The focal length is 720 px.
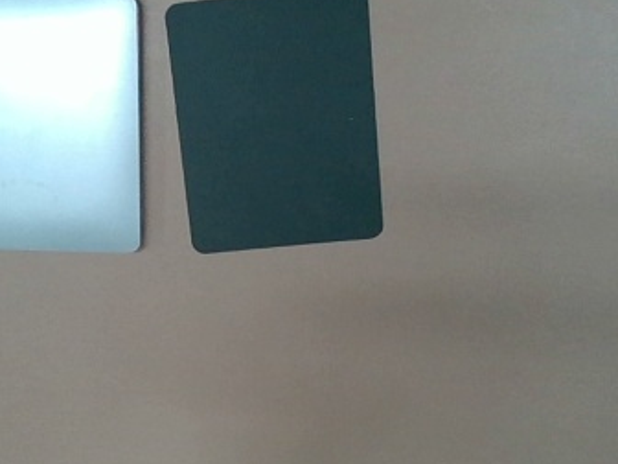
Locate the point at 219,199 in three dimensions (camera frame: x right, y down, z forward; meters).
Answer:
(-0.077, -0.027, 0.604)

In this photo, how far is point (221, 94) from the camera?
1.926 feet

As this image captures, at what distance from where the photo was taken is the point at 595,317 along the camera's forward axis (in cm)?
64.5

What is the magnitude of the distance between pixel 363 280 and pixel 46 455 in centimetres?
33.5

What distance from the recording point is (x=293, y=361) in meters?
0.64

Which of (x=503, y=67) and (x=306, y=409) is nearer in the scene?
(x=503, y=67)

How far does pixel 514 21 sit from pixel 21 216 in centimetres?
43.8

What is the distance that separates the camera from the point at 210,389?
63.6 centimetres

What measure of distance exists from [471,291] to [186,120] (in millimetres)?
285

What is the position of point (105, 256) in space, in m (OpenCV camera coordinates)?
(-0.177, 0.022, 0.608)

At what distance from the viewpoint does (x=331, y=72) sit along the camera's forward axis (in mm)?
590

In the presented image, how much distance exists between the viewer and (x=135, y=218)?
596mm

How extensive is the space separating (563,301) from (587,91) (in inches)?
7.02

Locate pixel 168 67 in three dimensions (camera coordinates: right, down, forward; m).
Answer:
(-0.116, -0.135, 0.581)

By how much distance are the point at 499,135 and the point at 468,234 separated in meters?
0.09

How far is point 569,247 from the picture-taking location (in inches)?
24.85

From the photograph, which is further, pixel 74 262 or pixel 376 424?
pixel 376 424

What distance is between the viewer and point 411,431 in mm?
655

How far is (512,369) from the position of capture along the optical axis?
0.65 m

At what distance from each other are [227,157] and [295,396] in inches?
8.77
